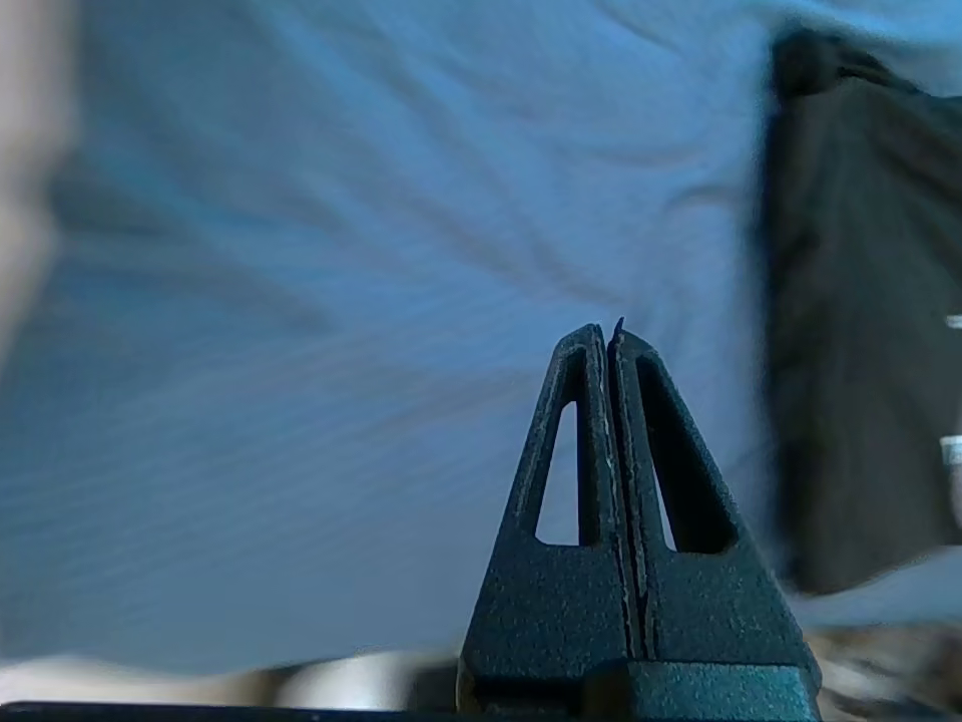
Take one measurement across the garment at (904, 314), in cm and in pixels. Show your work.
Real size ≈ 29.9 cm
Endpoints: (891, 570), (916, 86)
Size in the image = √((916 − 891)² + (570 − 86)²) = 485 px
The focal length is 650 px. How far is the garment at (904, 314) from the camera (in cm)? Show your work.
Depth = focal length × real size / size in the image = 650 × 29.9 / 485 = 40.1 cm
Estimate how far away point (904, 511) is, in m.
0.417
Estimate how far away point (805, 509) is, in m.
0.383
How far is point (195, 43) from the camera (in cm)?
23.5
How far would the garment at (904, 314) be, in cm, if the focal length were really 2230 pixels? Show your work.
Depth = focal length × real size / size in the image = 2230 × 29.9 / 485 = 137.5 cm
